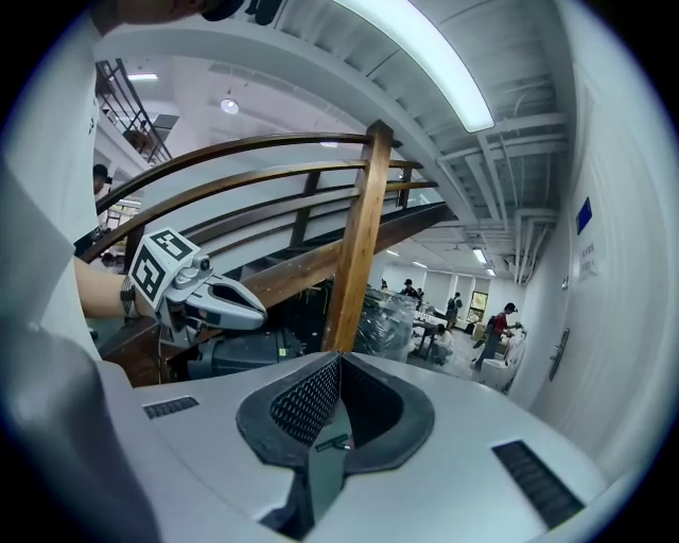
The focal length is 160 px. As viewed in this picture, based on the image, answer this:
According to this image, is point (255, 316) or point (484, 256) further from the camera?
point (484, 256)

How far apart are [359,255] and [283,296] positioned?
49.6cm

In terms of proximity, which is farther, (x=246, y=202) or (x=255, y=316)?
(x=246, y=202)

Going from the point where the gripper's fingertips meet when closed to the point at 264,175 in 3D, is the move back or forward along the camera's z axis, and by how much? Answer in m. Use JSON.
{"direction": "forward", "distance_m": 0.541}

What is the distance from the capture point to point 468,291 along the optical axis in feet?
13.62

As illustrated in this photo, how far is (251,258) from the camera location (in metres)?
1.92

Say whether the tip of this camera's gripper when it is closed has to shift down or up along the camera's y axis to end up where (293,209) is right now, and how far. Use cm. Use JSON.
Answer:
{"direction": "up", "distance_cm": 36.6}

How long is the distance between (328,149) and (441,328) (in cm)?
405.1

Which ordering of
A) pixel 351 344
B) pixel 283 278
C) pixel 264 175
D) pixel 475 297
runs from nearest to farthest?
pixel 264 175, pixel 283 278, pixel 351 344, pixel 475 297

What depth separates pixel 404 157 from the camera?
1262 millimetres

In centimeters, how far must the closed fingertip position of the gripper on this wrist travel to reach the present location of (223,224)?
75.8

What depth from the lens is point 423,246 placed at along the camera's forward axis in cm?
398.9

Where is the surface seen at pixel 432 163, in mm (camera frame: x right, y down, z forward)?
(852, -1020, 1223)

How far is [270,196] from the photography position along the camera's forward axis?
190.1cm

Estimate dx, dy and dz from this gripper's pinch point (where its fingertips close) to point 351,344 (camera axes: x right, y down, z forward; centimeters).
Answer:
(7.2, 41.6, 88.4)

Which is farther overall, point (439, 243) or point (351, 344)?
point (439, 243)

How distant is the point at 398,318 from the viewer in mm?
1402

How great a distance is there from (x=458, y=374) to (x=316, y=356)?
371.3cm

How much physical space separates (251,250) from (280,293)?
137.9 centimetres

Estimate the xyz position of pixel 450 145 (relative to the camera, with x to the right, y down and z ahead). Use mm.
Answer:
(1060, -1235, 1143)

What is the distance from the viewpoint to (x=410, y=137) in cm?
100.4

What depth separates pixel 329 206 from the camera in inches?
93.82

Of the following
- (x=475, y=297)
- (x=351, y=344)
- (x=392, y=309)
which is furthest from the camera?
(x=475, y=297)

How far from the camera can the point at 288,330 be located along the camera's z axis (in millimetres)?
1098

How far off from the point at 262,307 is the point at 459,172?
7.440ft

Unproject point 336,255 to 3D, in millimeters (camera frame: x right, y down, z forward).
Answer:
(-31, -110, 1031)

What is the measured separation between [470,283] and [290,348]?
534.7 cm
